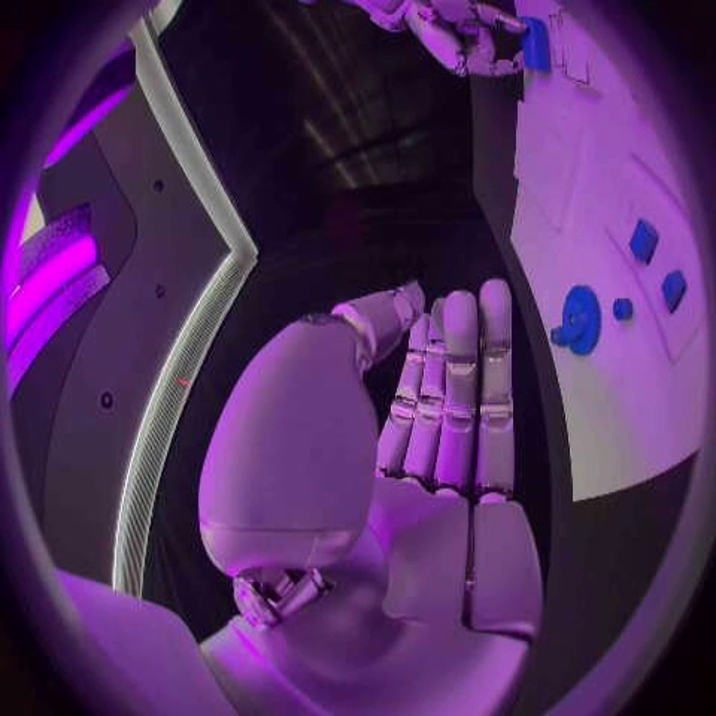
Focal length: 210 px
### Estimate depth: the point at (212, 243).
[1] 2.51 m
[2] 1.19 m
[3] 1.73 m
2

### How far back from the lens is the point at (206, 240)?
[1] 3.96 m
[2] 1.16 m
[3] 2.15 m
[4] 0.63 m
2

### Checking: how far is the point at (224, 237) from my camera right now?
[1] 0.55 m
[2] 0.83 m
[3] 1.26 m
3

### How far is the point at (217, 221) from where the picture was taken?
[1] 3.20 m
[2] 1.22 m
[3] 1.98 m
2

